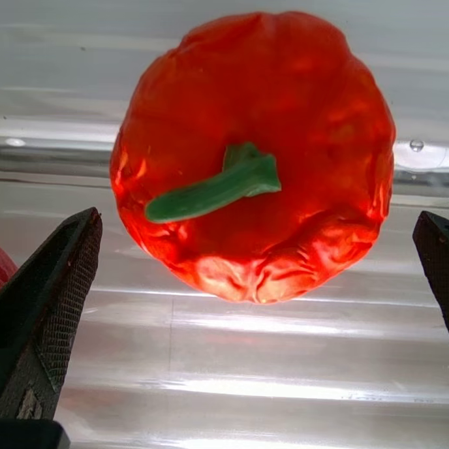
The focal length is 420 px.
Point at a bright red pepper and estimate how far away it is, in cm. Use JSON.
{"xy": [256, 157], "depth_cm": 9.5}
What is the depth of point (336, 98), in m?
0.101
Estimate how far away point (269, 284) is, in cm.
10.8
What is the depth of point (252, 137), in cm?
9.9
